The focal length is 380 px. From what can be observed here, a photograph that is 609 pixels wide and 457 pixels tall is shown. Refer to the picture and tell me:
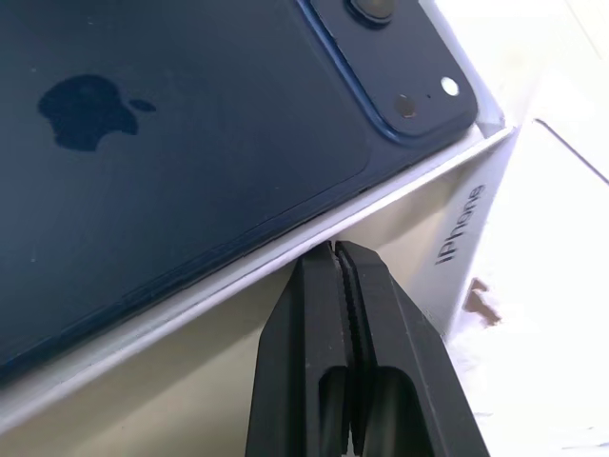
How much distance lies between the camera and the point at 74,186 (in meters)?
0.07

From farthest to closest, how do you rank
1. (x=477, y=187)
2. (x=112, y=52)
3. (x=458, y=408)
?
1. (x=477, y=187)
2. (x=112, y=52)
3. (x=458, y=408)

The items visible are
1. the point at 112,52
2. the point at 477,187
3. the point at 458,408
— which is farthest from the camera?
the point at 477,187

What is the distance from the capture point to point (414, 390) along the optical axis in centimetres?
5.5

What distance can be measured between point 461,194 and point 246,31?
0.270 feet

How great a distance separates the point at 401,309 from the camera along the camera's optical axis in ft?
0.22

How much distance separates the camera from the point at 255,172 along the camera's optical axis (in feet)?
0.27

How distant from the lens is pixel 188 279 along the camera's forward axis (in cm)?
7.3

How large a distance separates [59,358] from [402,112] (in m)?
0.10

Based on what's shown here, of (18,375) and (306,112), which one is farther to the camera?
(306,112)

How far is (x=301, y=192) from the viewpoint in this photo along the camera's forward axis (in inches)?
3.32

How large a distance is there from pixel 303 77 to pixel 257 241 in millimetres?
43

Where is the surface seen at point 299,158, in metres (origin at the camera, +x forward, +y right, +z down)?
(0.086, 0.000, -0.016)

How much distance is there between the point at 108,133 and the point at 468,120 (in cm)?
9.7

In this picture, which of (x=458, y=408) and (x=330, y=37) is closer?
(x=458, y=408)

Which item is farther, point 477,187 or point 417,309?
point 477,187

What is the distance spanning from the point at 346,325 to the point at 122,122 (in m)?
0.06

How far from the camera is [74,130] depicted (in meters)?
0.07

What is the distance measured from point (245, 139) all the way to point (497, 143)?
0.09 meters

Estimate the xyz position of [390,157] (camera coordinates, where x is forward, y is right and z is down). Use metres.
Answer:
(0.096, 0.023, -0.018)

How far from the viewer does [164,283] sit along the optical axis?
0.231 feet

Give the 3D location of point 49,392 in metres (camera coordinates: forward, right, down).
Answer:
(0.067, -0.045, 0.029)

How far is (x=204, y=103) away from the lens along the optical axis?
0.08 meters
